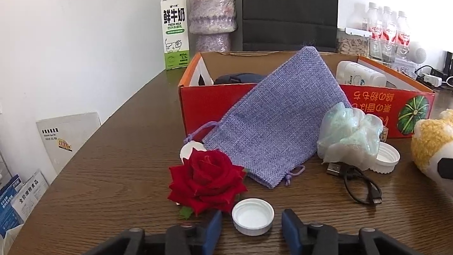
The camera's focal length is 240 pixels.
Q1. How much is the width of the small white plastic cap? I need it in mm. A rough figure will do.
A1. 30mm

Q2. How far back from the lens is the small white plastic cap? I need it in mm. A rough figure will do.
A2. 166mm

